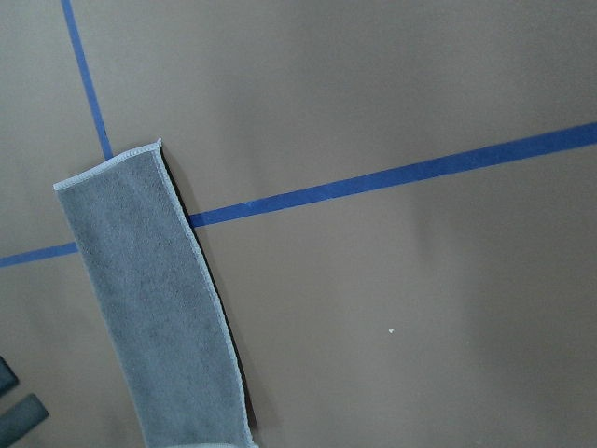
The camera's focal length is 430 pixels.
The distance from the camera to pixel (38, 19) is 0.363 m.
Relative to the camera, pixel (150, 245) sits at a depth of 0.348 m.
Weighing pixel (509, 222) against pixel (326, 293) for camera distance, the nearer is pixel (509, 222).
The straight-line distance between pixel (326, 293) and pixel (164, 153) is 0.162 m.
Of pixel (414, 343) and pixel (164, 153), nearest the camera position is pixel (414, 343).
